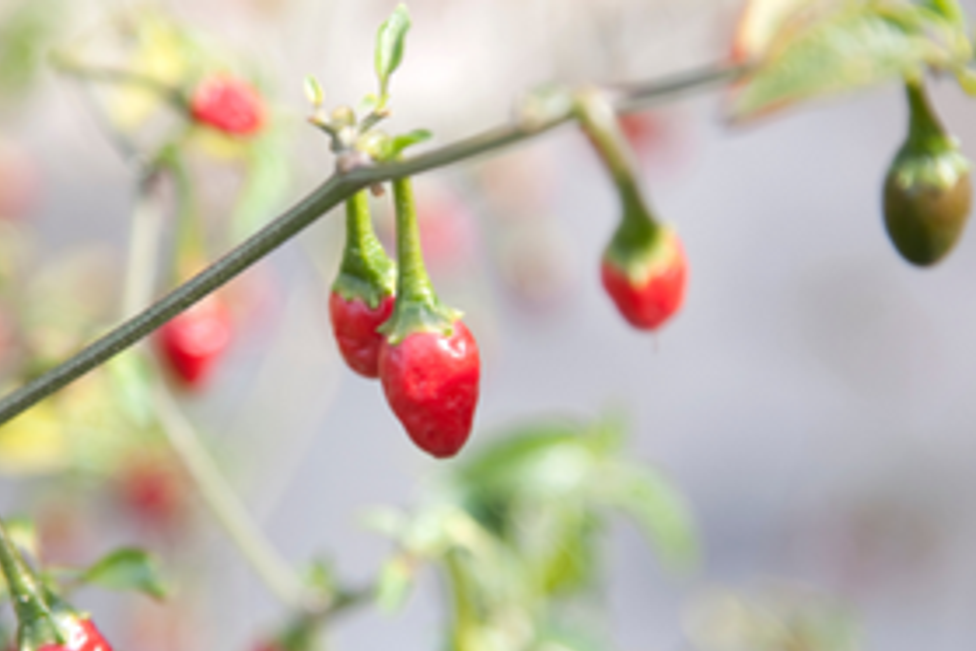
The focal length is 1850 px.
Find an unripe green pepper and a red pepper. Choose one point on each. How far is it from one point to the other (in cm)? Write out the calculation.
Unripe green pepper: pixel (925, 187), depth ≈ 16.9 cm
Red pepper: pixel (428, 351), depth ≈ 15.1 cm
Gap in the image plane ≈ 4.8 cm
Depth gap = 16.9 - 15.1 = 1.8 cm
Total distance = √(gap in the image plane² + depth gap²) = √(4.8² + 1.8²) = 5.1 cm
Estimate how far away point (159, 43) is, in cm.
23.2
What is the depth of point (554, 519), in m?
0.251
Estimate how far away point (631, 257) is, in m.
0.172
